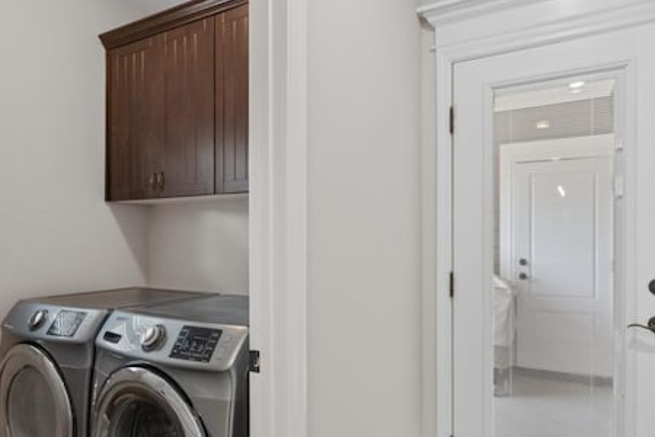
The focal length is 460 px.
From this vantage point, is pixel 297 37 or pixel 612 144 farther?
pixel 612 144

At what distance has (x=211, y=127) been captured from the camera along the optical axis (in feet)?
7.27

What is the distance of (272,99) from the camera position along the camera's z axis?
1.17 meters

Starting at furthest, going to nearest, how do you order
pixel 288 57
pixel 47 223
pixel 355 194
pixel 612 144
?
pixel 47 223
pixel 612 144
pixel 355 194
pixel 288 57

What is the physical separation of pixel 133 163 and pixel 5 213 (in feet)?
2.14

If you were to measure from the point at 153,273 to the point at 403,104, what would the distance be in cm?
185

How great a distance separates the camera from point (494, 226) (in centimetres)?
197

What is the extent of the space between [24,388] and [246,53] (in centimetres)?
171

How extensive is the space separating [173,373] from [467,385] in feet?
4.13

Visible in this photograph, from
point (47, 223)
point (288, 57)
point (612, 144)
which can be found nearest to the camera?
point (288, 57)

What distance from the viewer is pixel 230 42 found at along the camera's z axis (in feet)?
7.09

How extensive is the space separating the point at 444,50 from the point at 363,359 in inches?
54.0

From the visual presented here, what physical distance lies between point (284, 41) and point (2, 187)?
178 cm

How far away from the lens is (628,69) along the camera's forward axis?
177 centimetres

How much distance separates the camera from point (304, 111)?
1228 millimetres

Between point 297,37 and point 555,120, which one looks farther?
point 555,120

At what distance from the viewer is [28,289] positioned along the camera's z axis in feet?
7.34

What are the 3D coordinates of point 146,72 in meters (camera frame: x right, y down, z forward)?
(-0.96, -0.77, 2.46)

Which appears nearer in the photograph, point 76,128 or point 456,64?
point 456,64

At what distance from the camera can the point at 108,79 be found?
8.65 feet

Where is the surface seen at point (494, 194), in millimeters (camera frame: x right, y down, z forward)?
(702, -97, 1968)

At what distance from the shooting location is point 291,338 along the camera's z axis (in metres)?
1.15

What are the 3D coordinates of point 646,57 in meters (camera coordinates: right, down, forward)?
(1.15, -0.58, 1.73)
